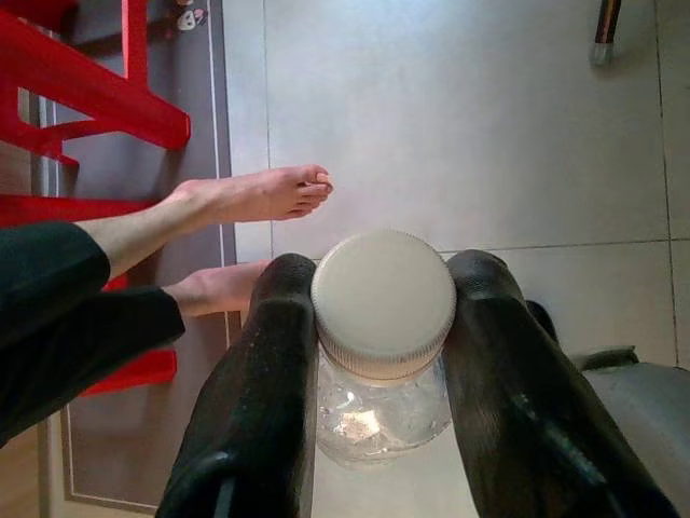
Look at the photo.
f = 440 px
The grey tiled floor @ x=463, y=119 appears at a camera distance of 65.2 centimeters.
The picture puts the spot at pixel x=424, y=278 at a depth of 8.5 centimeters.
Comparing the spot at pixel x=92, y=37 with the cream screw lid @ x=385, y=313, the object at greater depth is the spot at pixel x=92, y=37.
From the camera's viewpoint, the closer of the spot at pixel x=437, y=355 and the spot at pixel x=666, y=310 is the spot at pixel x=437, y=355.
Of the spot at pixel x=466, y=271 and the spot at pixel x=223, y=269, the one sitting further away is the spot at pixel x=223, y=269.
